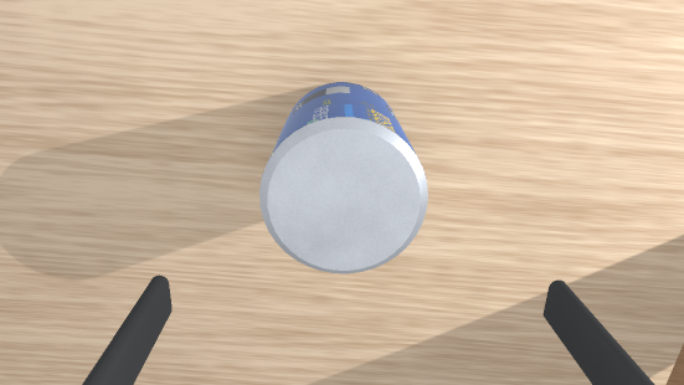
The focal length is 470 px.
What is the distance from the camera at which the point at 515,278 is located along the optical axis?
0.346 m

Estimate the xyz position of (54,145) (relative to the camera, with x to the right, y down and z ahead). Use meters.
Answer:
(-0.190, -0.031, 0.307)

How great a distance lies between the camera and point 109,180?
31.6cm

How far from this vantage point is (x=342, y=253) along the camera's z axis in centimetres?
21.3

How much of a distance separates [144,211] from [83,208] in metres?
0.042

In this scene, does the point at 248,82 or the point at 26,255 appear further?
the point at 26,255

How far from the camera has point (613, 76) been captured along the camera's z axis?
0.967 ft

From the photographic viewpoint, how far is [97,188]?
318mm

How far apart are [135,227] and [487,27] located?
26.5 centimetres

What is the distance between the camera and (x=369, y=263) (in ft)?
0.705

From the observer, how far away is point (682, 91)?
29.8 centimetres

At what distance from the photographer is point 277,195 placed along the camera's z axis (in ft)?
0.665

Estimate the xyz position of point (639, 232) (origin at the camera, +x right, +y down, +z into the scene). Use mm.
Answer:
(206, 28, 333)

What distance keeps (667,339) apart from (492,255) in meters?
0.158

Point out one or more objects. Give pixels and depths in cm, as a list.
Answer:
- can [343,181]: 20.1 cm

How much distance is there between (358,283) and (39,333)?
250 millimetres
